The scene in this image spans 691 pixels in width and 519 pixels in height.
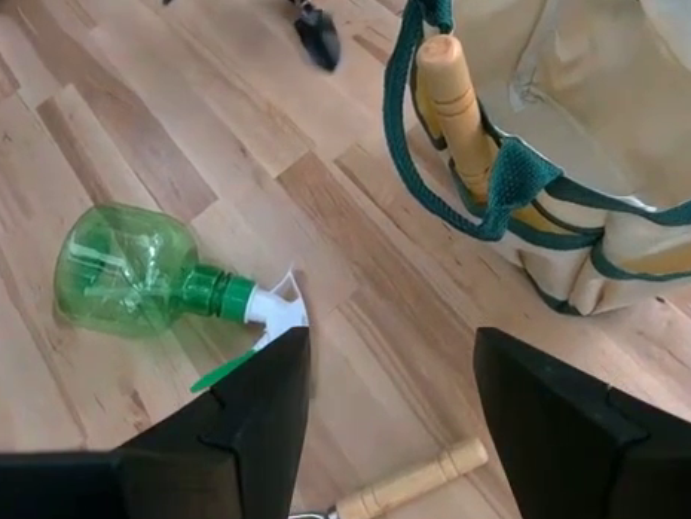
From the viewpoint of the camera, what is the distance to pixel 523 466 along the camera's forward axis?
3.23 inches

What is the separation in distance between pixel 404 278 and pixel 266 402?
0.897ft

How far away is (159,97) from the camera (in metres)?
0.45

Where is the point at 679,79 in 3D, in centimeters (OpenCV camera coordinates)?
(17.3, -9.3, 24.4)

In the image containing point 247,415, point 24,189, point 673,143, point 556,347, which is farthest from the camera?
point 24,189

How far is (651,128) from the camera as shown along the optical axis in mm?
283

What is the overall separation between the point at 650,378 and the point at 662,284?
0.323ft

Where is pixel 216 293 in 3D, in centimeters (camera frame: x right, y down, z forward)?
(-8.5, 2.3, 32.0)

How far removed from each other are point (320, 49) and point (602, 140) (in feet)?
0.81

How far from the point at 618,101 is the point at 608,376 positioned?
0.17 meters

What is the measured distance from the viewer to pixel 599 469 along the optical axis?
0.06 m

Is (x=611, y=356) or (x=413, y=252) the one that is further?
(x=413, y=252)

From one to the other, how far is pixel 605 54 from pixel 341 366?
0.26 m

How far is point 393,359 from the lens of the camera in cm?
31.9

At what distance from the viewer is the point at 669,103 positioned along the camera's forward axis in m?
0.26

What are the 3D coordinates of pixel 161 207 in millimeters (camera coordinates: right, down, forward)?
(-154, -44, 406)

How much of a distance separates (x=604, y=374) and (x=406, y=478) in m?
0.14

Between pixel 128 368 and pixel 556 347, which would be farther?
pixel 128 368

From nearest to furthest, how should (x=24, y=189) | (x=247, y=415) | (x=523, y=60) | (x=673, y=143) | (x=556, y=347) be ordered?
(x=247, y=415)
(x=673, y=143)
(x=556, y=347)
(x=523, y=60)
(x=24, y=189)

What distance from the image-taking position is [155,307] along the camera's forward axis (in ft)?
1.02

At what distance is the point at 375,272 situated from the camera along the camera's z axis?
0.34 metres

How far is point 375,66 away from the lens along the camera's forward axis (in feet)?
1.35

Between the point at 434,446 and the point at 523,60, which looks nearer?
the point at 434,446
